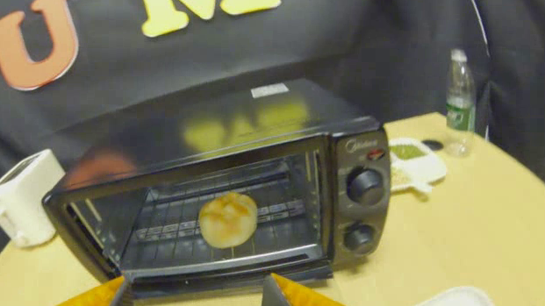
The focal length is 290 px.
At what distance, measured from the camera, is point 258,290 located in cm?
29.7

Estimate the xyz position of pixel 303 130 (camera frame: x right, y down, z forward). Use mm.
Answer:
(27, -22, 244)

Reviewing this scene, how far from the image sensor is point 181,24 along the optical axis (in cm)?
61.4

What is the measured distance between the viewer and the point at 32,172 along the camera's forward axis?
15.78 inches

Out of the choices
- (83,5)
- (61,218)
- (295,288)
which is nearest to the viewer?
(295,288)

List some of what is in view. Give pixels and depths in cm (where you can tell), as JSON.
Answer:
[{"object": "round golden bun", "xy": [227, 219], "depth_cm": 32.6}, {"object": "plastic bottle", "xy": [458, 102]}, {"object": "small dish", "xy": [412, 159], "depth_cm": 48.4}, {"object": "black electric oven", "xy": [364, 154], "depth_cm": 24.0}]

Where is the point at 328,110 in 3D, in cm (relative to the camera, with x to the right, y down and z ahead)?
(5.9, -5.0, 28.5)

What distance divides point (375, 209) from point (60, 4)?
840mm

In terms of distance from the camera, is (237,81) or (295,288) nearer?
(295,288)

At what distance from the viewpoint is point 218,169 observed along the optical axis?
0.731 feet

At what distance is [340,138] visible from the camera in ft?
0.756

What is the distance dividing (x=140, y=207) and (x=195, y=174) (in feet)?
0.770

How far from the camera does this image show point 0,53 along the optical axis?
16.80 inches

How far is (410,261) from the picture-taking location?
0.303m

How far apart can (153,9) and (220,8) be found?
17.1 cm

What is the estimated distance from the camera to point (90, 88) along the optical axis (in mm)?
603

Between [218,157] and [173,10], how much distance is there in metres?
0.592

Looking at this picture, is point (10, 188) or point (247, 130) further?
point (10, 188)
